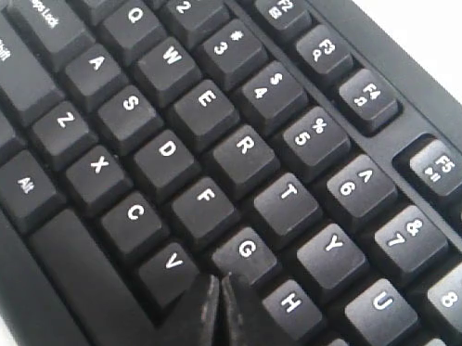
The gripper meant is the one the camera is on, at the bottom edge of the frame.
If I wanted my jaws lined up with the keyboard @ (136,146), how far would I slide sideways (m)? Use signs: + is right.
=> -0.024
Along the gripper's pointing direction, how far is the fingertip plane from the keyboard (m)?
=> 0.036
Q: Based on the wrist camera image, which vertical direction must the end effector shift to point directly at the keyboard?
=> up
